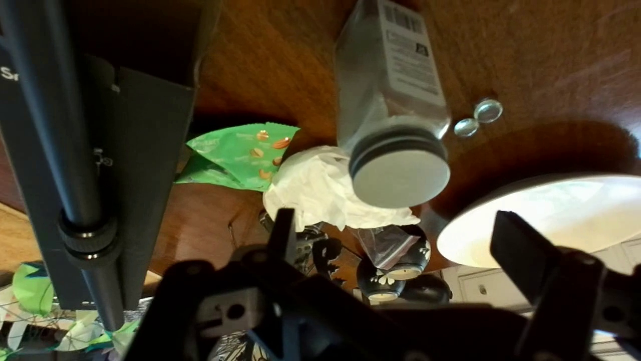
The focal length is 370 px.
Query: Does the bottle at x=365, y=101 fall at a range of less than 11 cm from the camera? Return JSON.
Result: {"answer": false}
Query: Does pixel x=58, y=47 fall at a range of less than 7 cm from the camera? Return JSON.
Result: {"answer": false}
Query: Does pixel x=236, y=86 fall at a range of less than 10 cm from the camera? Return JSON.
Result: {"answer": false}
